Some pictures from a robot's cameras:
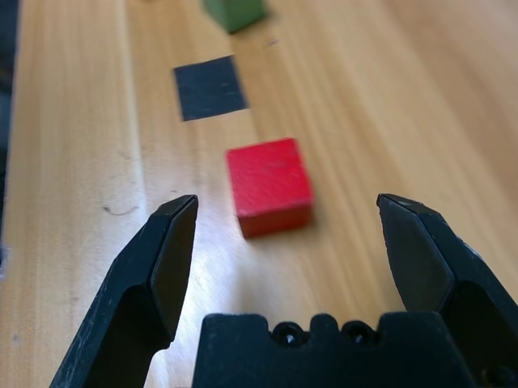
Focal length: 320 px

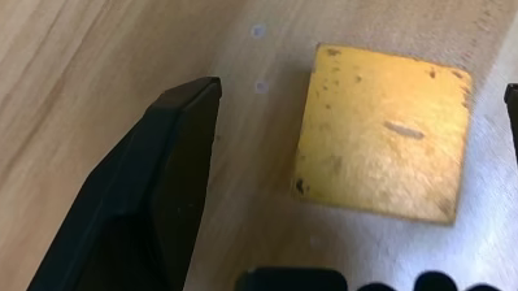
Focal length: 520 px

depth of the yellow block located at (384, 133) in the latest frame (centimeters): 12.0
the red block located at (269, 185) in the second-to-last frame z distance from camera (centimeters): 16.0
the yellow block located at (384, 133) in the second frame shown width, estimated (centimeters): 3.8
